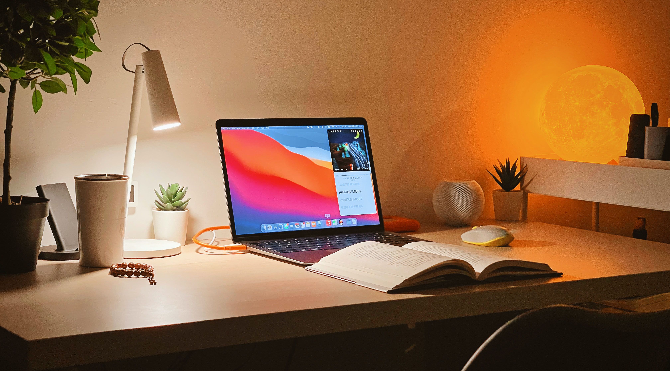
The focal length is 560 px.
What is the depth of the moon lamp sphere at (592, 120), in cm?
152.1
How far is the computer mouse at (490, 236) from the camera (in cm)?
118.8
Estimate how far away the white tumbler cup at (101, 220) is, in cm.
97.0
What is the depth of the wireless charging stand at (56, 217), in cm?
107.0
